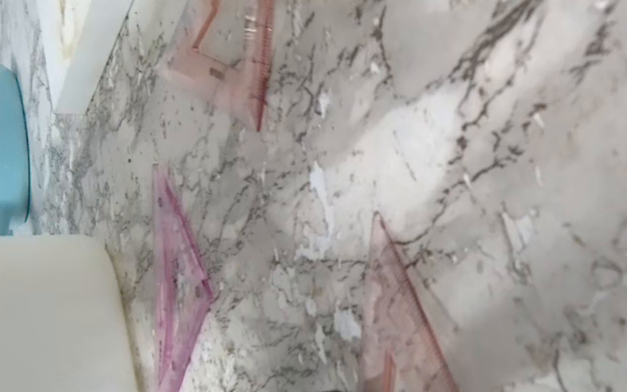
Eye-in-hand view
Give the 3D distance separating the storage box at column 39, row 312 and the spot at pixel column 150, row 362.

Around 5.5 cm.

Give the 3D distance separating the spot at pixel column 410, row 94 and the spot at pixel column 104, row 213.

Around 27.4 cm.

Give the 3D distance separating the spot at pixel column 503, row 130 and the spot at pixel column 143, row 147.

Around 21.3 cm.

Give the 3D distance separating the spot at pixel column 172, row 170 and the spot at pixel column 356, row 29.

Around 13.7 cm.

I wonder if the storage box at column 39, row 312 is further away from the camera than the spot at pixel column 356, row 29.

Yes.

